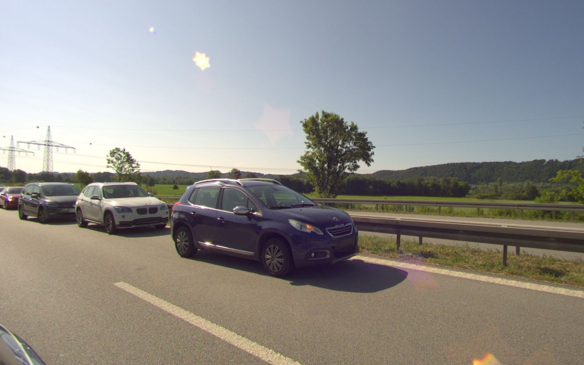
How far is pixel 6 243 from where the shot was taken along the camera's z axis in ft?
30.8

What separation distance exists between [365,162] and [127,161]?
165 feet

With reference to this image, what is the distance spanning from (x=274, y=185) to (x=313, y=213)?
4.79 ft

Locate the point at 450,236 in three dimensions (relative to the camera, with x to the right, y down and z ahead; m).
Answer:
(2.87, 0.94, 6.22)

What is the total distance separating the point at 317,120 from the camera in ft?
101

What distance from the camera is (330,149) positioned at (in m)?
30.2

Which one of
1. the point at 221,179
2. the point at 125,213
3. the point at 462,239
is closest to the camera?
the point at 462,239

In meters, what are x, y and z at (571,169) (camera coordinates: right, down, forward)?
(15.67, -0.72, 19.13)

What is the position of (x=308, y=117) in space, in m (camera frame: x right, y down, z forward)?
(1.46, -5.45, 30.04)

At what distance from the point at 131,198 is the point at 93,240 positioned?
215 cm

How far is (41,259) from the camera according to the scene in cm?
717

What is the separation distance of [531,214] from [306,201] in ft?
57.4

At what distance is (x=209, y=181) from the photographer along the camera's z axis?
22.7ft

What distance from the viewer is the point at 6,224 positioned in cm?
1416

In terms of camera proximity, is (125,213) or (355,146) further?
(355,146)

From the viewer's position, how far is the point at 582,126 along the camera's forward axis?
19141 millimetres

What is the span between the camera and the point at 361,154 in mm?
29203

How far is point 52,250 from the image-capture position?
8171 millimetres

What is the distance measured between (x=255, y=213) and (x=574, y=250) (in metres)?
4.84

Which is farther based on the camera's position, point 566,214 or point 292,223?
point 566,214

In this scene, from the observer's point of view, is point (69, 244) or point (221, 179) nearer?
point (221, 179)

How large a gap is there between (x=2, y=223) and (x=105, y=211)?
305 inches

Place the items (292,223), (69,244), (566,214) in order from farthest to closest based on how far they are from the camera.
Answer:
1. (566,214)
2. (69,244)
3. (292,223)
